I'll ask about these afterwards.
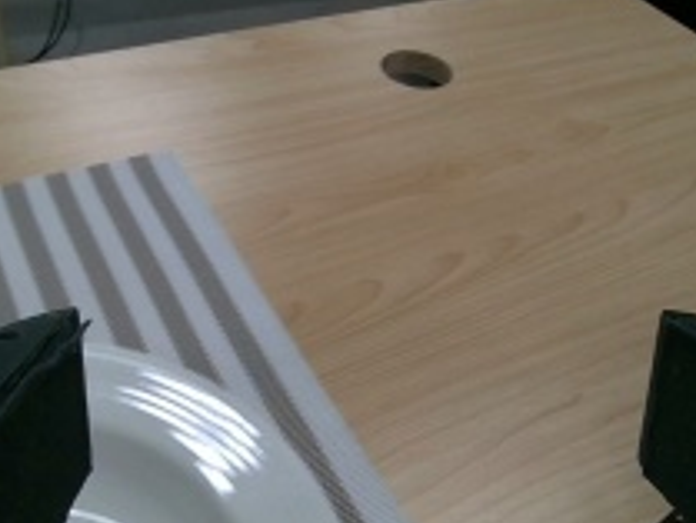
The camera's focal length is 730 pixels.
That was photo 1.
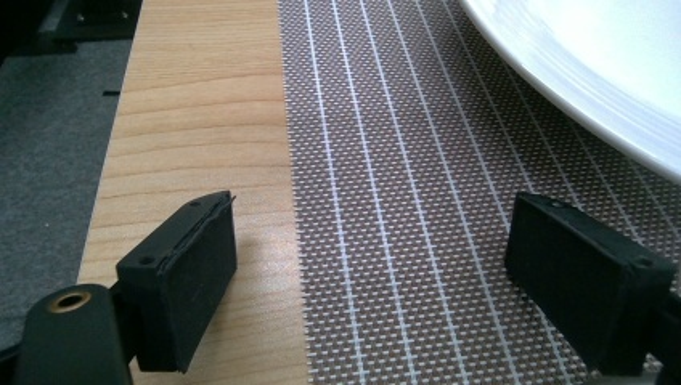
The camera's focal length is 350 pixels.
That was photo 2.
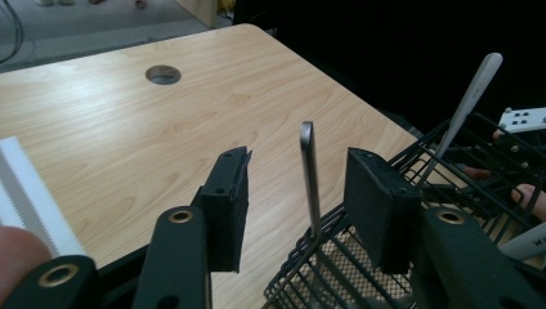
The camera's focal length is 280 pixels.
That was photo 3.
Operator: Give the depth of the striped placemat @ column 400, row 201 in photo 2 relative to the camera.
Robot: Roughly 4.4 in.
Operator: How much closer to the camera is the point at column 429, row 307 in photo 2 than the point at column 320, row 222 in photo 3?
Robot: 1.6 in.
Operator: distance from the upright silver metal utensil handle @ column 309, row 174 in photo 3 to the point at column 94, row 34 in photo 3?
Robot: Roughly 74.7 in.
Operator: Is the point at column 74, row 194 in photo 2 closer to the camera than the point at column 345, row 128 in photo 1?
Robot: No.
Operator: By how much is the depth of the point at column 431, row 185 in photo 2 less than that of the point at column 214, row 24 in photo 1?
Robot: 68.8 in.
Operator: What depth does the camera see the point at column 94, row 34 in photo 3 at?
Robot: Roughly 61.3 in.
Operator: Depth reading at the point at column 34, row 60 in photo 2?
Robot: Roughly 43.7 in.
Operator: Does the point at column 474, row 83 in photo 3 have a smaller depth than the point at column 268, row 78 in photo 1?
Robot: Yes.
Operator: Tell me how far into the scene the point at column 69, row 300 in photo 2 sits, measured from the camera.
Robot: Roughly 2.4 in.
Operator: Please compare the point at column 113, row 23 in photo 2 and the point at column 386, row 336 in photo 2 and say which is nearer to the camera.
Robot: The point at column 386, row 336 in photo 2.
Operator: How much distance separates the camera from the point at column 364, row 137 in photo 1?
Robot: Roughly 17.3 in.
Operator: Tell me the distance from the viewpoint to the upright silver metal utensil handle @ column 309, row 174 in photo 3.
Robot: Roughly 4.2 in.
